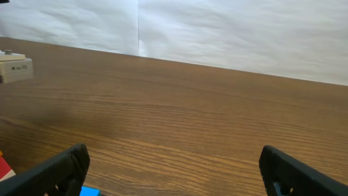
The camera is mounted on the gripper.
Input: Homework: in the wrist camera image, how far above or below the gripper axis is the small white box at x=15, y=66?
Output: 0.010 metres up.
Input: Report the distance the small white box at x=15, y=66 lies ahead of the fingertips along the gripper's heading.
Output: 0.124 metres.
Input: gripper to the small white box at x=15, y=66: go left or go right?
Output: Left.
